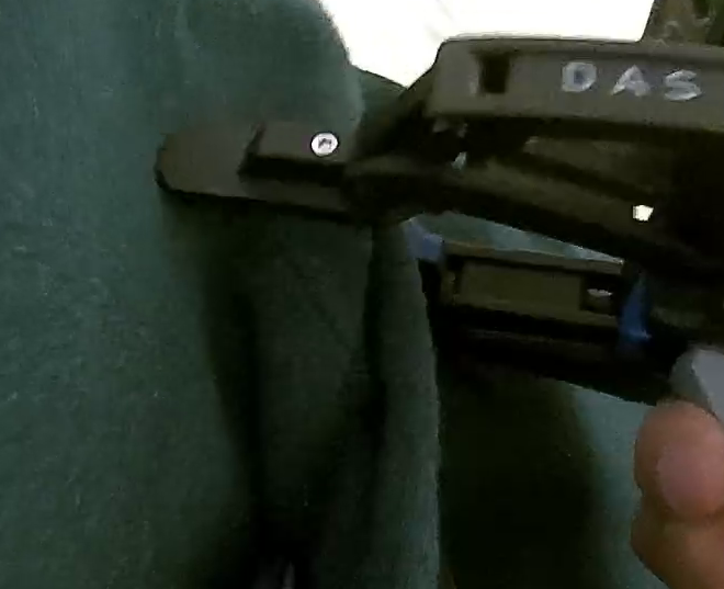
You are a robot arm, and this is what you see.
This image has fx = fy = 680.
Point (x=686, y=77) is at a depth of 0.082 m.
Point (x=619, y=29) lies at roughly 0.649 m from the camera.
Point (x=720, y=265) lies at roughly 0.095 m from the camera.
Of the pair point (x=24, y=82) and point (x=649, y=132), the one farther out is point (x=24, y=82).
Point (x=676, y=562) appears at a camera distance of 0.099 m.
The real-world distance between point (x=649, y=132) and point (x=676, y=562) is approximately 0.070 m.
Point (x=114, y=4) lies at roughly 0.145 m from the camera.
